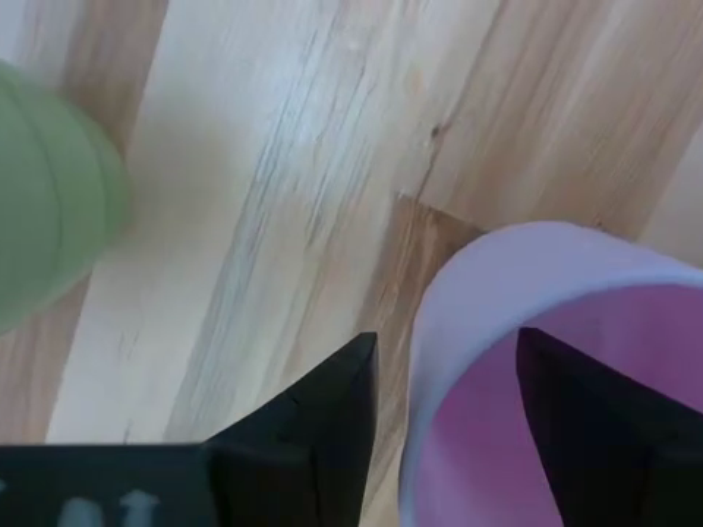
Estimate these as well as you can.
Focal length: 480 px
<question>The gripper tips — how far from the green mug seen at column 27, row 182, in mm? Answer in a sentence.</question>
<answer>From the fingertips, the distance to the green mug seen at column 27, row 182 comes to 104 millimeters.</answer>
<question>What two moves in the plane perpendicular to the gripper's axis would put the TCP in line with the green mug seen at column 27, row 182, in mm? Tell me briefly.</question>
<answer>Move the gripper 96 millimeters left and 37 millimeters up.</answer>
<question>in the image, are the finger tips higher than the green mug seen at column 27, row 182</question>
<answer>No.</answer>
